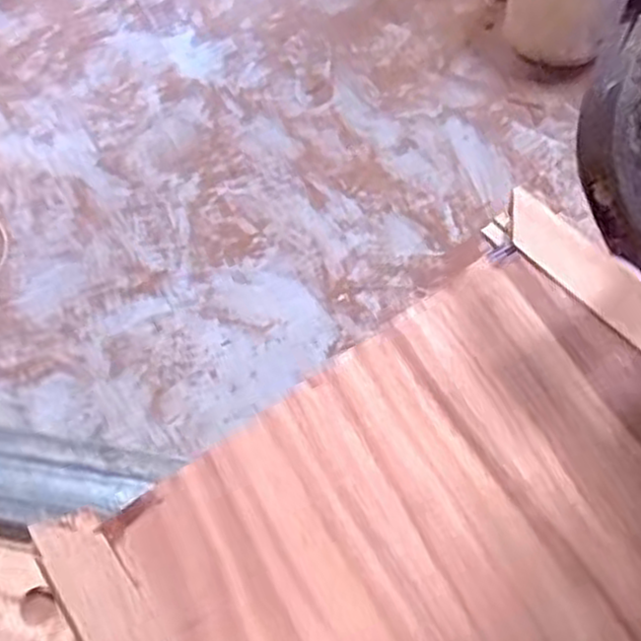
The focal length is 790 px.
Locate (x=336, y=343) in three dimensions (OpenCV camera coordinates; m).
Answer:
(0.025, 0.037, 1.276)

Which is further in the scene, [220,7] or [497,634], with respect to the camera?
[220,7]

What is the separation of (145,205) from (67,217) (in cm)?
14.0

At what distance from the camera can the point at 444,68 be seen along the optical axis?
160.9 centimetres

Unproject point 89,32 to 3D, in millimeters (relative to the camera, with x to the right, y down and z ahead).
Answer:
(-500, -622, 1673)

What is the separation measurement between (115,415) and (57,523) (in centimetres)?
83.9

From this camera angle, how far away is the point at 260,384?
1.24 m

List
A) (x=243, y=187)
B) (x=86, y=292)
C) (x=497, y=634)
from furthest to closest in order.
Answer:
(x=243, y=187)
(x=86, y=292)
(x=497, y=634)

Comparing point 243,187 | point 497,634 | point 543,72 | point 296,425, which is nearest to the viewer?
point 497,634

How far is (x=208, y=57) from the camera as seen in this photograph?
1638mm

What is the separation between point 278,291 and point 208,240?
164 mm

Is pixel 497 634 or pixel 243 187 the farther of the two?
pixel 243 187

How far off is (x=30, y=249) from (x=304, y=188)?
1.651 feet

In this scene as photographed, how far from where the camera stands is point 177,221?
1.42 meters

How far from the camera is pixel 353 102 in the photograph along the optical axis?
1565mm

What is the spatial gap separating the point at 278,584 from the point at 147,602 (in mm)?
63

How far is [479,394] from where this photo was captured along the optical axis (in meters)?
0.42

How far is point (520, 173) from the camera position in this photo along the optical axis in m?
1.49

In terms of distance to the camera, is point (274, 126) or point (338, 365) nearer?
point (338, 365)

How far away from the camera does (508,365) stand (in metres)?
0.43

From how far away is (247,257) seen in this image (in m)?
1.38

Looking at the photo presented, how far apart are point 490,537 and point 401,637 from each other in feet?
0.20

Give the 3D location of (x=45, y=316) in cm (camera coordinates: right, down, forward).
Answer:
(-46.2, -0.8, 130.8)
